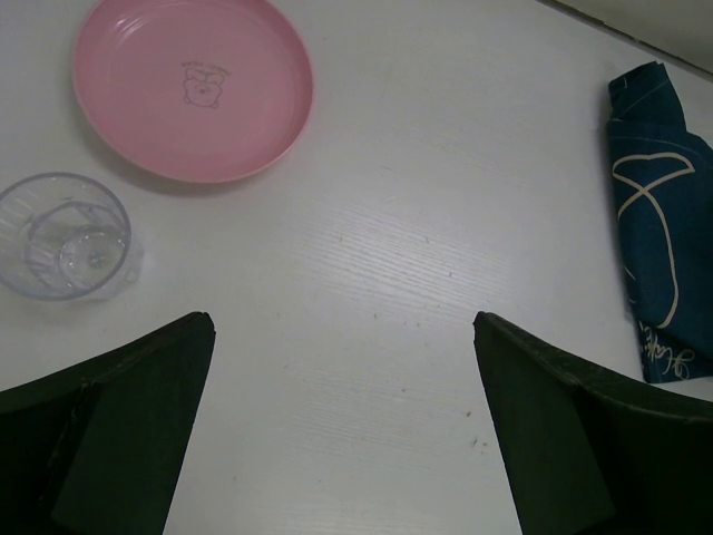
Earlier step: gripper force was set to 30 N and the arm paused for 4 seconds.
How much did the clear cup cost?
Can't tell from the photo.

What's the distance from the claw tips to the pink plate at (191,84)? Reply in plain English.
About 34.6 cm straight-line.

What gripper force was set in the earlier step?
The gripper force was set to 30 N.

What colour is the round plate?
The plate is pink.

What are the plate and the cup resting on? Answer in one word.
Table

